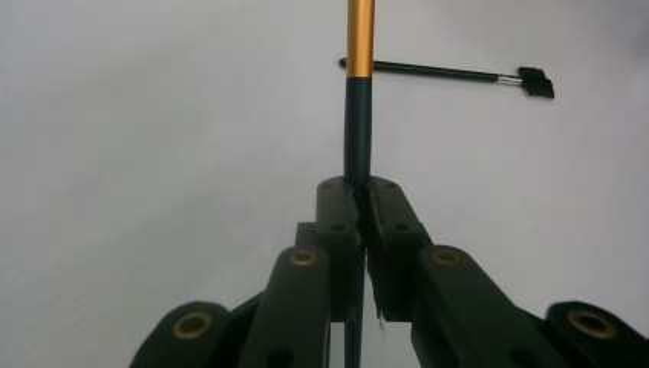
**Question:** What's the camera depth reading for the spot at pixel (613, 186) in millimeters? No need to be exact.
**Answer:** Roughly 222mm

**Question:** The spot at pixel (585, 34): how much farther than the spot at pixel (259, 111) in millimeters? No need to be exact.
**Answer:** Roughly 108mm

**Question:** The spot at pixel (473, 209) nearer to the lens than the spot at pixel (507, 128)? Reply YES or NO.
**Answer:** YES

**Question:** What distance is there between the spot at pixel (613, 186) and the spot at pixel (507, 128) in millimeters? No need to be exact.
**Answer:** Roughly 84mm

